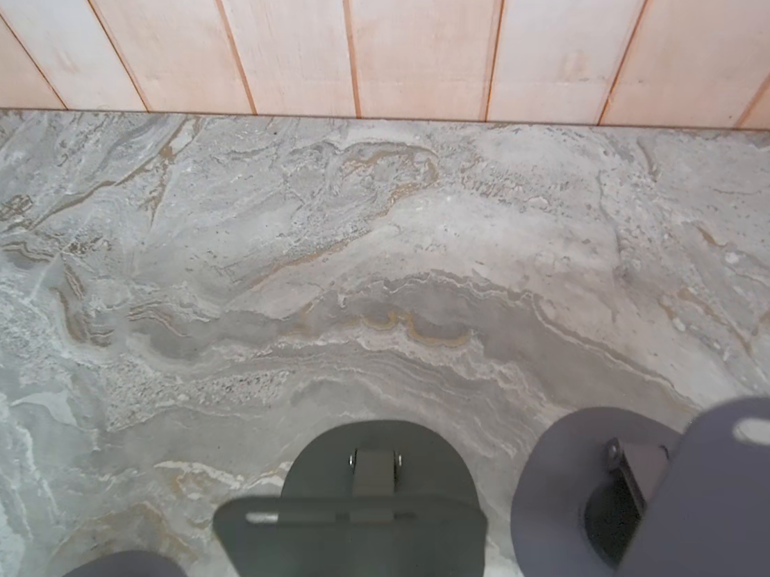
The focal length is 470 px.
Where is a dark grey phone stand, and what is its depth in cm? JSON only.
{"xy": [356, 556], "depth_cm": 10.1}
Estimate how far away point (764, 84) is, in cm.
22.4
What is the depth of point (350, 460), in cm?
19.8
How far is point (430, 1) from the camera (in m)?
0.217
